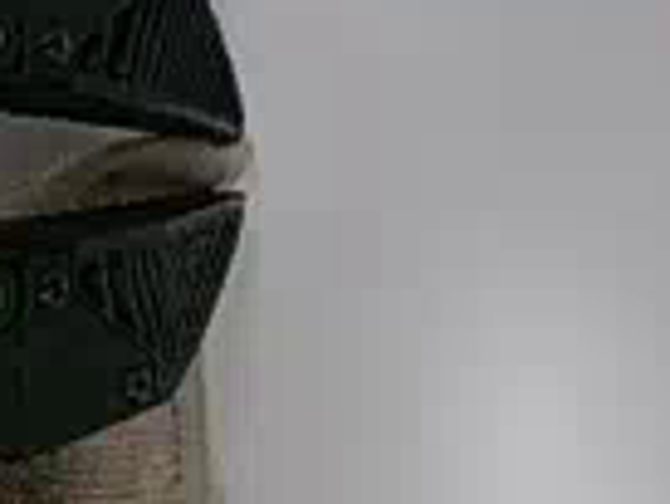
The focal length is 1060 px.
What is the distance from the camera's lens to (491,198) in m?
0.278

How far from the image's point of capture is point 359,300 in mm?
264

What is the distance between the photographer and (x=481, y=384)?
28.6cm

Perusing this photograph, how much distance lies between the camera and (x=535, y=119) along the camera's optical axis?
11.11 inches

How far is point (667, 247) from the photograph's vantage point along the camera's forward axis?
0.314 meters

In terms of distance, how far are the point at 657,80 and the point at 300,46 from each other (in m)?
0.117

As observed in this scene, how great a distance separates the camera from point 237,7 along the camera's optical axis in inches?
9.44

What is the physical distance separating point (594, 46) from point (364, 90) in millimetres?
75

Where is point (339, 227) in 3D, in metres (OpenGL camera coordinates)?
(0.002, 0.006, -0.259)

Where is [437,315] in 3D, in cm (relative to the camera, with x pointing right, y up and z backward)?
(2.7, -1.6, -27.6)

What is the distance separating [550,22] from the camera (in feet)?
0.920

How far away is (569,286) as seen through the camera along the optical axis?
0.296m

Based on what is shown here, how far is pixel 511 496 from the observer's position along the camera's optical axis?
0.295 meters

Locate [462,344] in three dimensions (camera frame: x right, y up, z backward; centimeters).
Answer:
(3.4, -2.4, -28.0)
